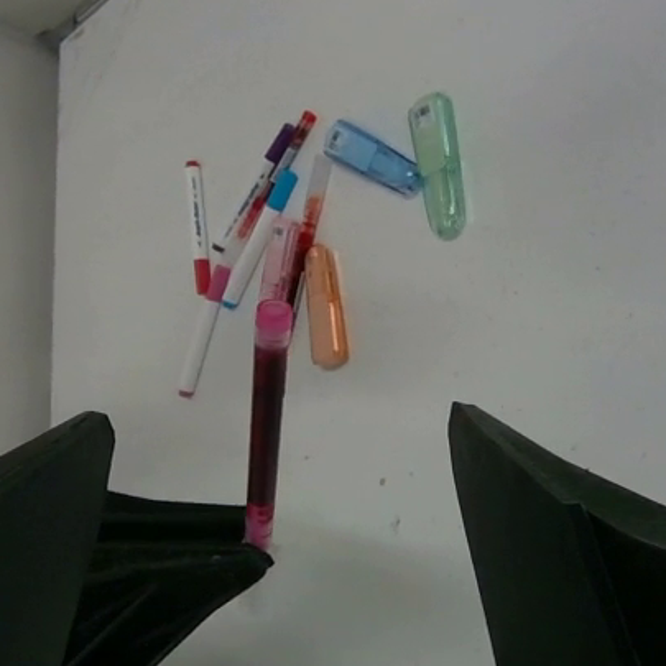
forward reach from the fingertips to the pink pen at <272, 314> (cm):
3.0
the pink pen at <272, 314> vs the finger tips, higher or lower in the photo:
higher
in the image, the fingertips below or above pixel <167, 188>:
below
